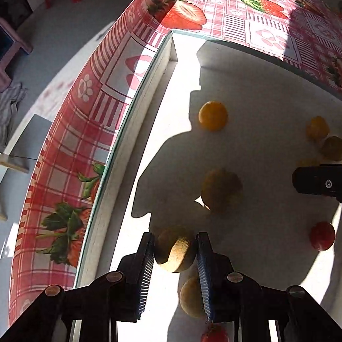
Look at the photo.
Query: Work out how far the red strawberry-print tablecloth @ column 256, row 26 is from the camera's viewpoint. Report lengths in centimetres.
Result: 19.4 centimetres, roughly.
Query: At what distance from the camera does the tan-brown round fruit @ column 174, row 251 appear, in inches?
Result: Approximately 4.2 inches.
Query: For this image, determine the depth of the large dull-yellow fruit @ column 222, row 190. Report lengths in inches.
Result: I'd estimate 4.6 inches.
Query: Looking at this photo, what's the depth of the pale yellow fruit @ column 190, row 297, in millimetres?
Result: It's roughly 103 millimetres from the lens.
